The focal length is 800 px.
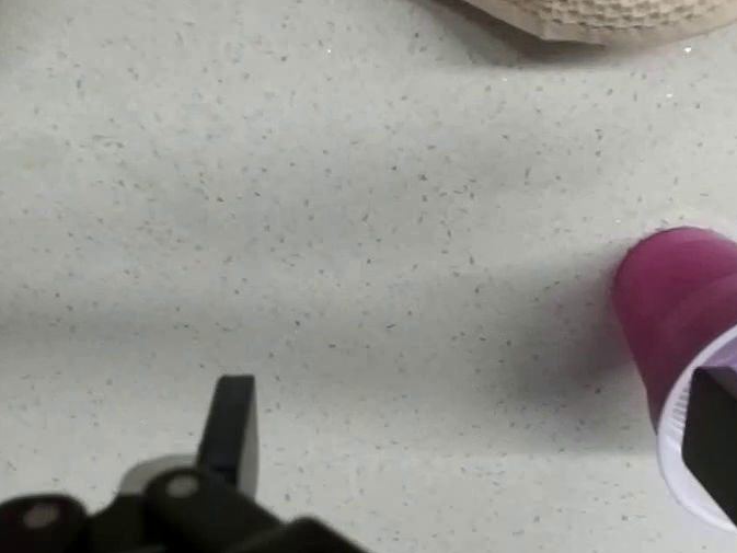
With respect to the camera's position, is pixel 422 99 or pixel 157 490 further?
pixel 422 99

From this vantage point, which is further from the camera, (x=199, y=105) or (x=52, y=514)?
(x=199, y=105)

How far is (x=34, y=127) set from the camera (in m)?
0.345

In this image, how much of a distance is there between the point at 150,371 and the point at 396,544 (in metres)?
0.163

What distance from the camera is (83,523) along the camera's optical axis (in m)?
0.106

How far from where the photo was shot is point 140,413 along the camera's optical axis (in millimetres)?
398

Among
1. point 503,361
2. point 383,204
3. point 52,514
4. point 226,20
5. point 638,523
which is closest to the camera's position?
point 52,514

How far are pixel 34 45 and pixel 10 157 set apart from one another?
0.051 metres

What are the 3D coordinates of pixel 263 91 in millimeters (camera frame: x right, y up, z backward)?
(-45, 78, -341)

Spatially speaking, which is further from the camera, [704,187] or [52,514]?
[704,187]

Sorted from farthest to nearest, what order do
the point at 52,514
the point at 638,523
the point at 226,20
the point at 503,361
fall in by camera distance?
the point at 638,523 > the point at 503,361 > the point at 226,20 > the point at 52,514

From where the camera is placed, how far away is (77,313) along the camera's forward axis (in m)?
0.378

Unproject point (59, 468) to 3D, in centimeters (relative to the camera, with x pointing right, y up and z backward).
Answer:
(-16.3, -10.1, -41.0)

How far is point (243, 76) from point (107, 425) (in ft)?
0.623

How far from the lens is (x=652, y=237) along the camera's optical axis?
363 millimetres

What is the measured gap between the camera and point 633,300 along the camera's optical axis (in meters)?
0.333

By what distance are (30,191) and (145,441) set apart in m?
0.138

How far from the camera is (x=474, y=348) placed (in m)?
0.388

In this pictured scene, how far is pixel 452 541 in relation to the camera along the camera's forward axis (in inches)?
16.92

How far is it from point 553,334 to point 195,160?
18.5 cm

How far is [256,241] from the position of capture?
14.40 inches

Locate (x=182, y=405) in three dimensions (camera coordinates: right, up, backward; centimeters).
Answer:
(-9.4, -6.5, -39.7)

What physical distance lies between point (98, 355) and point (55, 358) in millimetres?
22
